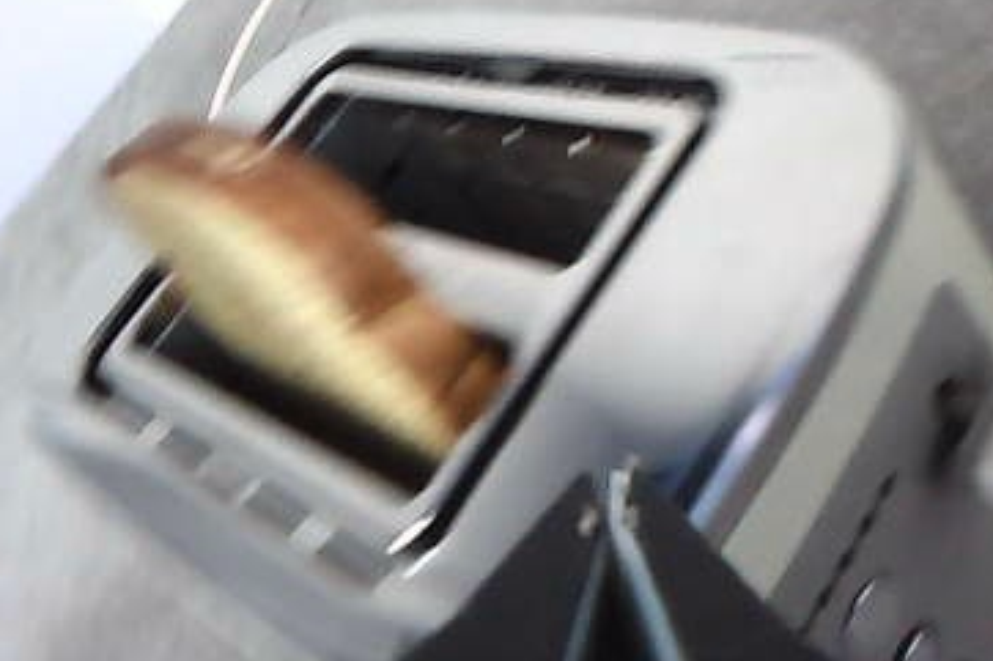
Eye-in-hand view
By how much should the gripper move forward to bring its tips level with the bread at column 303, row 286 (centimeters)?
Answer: 11.6cm
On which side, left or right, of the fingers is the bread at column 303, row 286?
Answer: left
